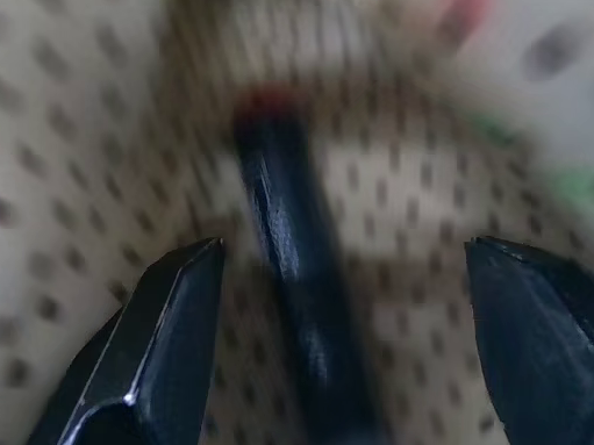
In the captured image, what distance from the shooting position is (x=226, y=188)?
0.378 ft

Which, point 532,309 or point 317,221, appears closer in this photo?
point 532,309

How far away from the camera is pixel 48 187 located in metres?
0.072

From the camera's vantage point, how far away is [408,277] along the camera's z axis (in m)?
0.112

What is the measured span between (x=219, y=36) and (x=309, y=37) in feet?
0.076

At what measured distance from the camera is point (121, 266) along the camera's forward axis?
0.080 meters

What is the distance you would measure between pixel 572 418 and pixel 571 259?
0.083ft

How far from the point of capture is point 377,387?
4.27 inches

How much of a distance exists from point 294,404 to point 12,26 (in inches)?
3.59

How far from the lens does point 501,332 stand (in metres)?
0.083

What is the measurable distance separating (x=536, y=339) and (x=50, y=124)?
8.5cm

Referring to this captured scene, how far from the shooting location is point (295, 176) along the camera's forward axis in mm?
113

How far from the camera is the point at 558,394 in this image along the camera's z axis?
0.219 ft

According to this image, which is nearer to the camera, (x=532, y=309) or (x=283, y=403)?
(x=532, y=309)

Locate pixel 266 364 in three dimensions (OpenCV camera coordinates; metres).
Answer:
(-0.007, 0.033, 0.106)

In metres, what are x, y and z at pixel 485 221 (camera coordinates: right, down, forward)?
(0.044, 0.000, 0.106)

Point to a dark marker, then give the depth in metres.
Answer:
(295,281), 0.108 metres
